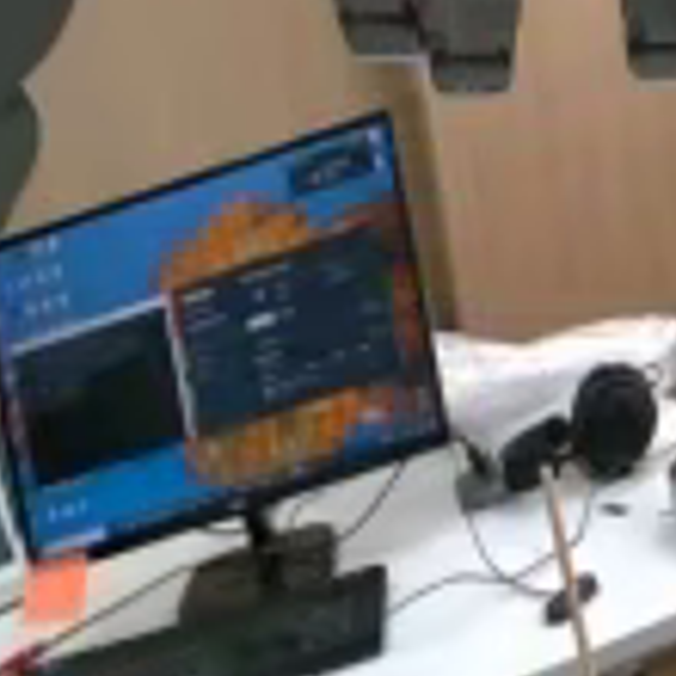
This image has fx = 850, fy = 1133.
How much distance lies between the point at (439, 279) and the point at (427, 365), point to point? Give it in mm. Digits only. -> 1697
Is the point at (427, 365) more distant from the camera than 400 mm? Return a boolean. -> true
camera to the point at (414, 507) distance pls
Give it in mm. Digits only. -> 1154
